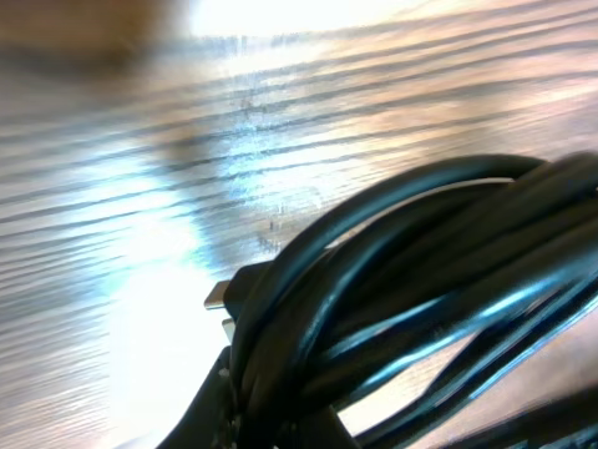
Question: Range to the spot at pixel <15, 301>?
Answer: It's about 10.5 cm away.

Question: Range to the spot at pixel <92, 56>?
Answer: It's about 7.6 cm away.

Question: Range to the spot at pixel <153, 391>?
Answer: It's about 15.4 cm away.

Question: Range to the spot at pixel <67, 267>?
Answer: It's about 10.5 cm away.

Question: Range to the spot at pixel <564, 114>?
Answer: It's about 13.5 cm away.

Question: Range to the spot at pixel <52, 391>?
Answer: It's about 13.4 cm away.

